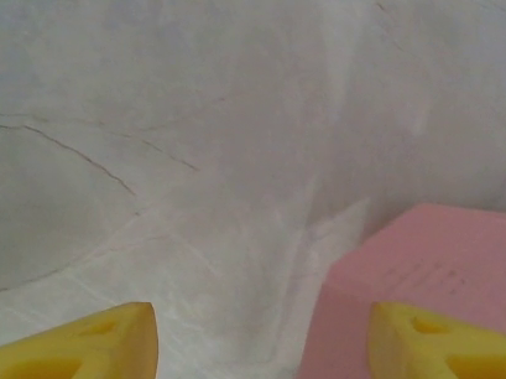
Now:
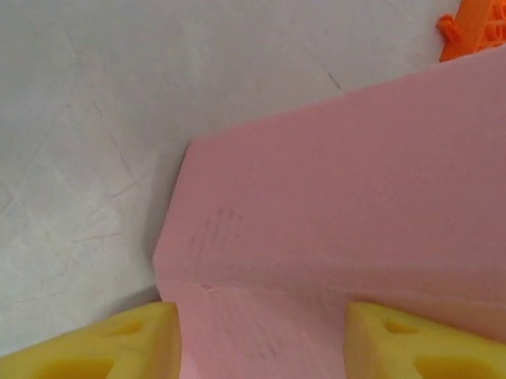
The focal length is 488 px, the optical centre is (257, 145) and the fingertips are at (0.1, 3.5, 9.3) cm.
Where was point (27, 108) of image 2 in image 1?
[263, 151]
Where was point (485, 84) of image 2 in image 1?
out of view
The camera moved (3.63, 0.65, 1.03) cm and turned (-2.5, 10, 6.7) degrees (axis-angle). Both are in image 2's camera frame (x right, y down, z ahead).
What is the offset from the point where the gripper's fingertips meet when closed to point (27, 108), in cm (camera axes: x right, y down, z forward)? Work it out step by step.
Same point in image 1: (263, 151)
Lens distortion: small
With the camera's turn undone = (263, 151) rotated by (2.5, -10, -6.7) degrees = (177, 134)
Disparity in x = 177 - 27 = 150 px
Pixels from centre = 177 - 257 = -80 px
Depth = (focal length * move right - pixels from centre * move ahead) / disparity = (488 * 3.63 - (-80) * 1.03) / 150 = (1771.44 - (-82.4)) / 150 = 1853.84 / 150 = 12.4 cm
Right of the camera = (x - centre x) * depth / focal length = (27 - 257) * 12.4 / 488 = -5.8 cm
Down from the camera = (y - centre y) * depth / focal length = (108 - 145) * 12.4 / 488 = -0.9 cm
Offset = (right, down, depth) - fingertips = (-5.8, -0.9, 12.4) - (0.1, 3.5, 9.3) = (-5.9, -4.4, 3.1) cm
Is that point where the fingertips would close? no
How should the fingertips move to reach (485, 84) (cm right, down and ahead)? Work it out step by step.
Same point in image 1: out of view, so can't triangulate
Estimated depth ~ 9.0 cm
Right of the camera = (x - centre x) * depth / focal length = (485 - 257) * 9.0 / 488 = 4.2 cm
Down from the camera = (y - centre y) * depth / focal length = (84 - 145) * 9.0 / 488 = -1.1 cm
Offset = (right, down, depth) - fingertips = (4.2, -1.1, 9.0) - (0.1, 3.5, 9.3) = (4.1, -4.6, -0.3) cm
Is that point where the fingertips would close? no
